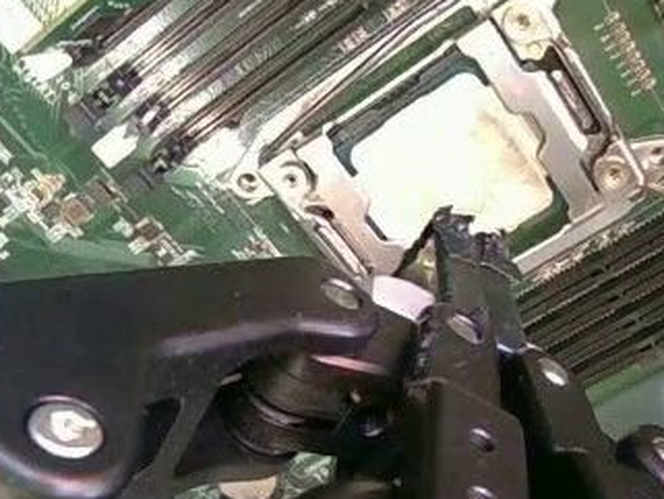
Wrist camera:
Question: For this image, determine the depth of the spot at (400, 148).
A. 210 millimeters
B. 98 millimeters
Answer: A

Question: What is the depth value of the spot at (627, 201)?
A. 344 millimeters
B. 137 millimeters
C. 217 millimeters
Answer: C

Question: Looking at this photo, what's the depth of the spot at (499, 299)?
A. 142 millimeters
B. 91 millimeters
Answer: A

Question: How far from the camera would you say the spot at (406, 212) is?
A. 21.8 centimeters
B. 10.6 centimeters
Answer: A

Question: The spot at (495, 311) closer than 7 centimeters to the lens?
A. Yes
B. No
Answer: B

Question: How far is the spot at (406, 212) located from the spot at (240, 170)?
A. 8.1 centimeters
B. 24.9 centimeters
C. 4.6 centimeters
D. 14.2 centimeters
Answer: C

